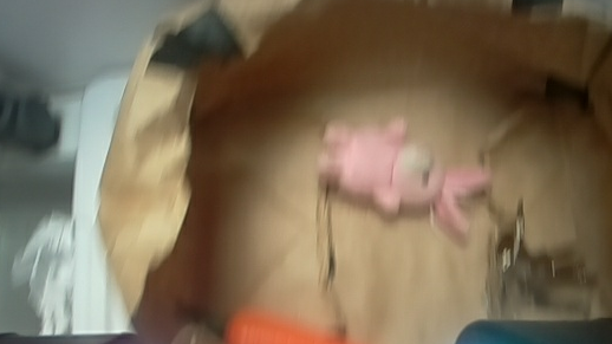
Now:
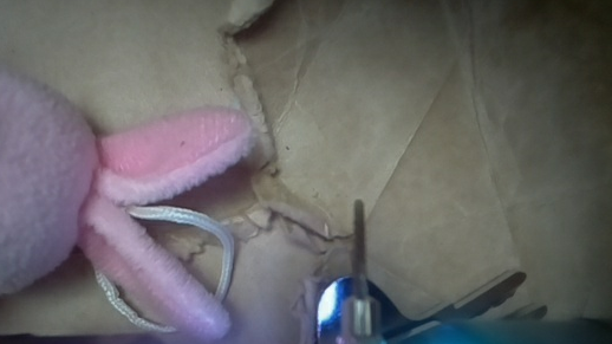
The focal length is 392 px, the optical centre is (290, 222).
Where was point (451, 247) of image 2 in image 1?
[551, 229]
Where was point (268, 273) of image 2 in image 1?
[482, 225]
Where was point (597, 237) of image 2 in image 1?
[608, 234]
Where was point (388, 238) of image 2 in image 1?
[527, 222]
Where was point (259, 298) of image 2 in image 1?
[478, 233]
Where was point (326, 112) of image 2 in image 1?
[511, 176]
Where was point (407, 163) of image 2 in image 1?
[538, 197]
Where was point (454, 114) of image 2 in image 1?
[559, 182]
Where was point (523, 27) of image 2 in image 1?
[590, 156]
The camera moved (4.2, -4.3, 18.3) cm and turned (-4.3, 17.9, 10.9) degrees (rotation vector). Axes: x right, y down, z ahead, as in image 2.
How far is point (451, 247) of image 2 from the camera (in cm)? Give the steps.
In image 1: (551, 229)
Lens distortion: too large to triangulate
Estimated depth ≈ 8.7 cm
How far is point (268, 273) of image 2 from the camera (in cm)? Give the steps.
In image 1: (482, 225)
Lens distortion: small
Corrected for the turn = (482, 225) rotated by (4.3, -17.9, -10.9) degrees = (342, 174)
Shift in y = 174 − 273 = -99 px
Pixels from centre = 174 − 222 = -48 px
Depth = (focal length × move down − pixels from centre × move ahead) / shift = (392 × (-4.3) − (-48) × 18.3) / (-99) = (-1685.6 − (-878.4)) / (-99) = -807.2 / (-99) = 8.2 cm
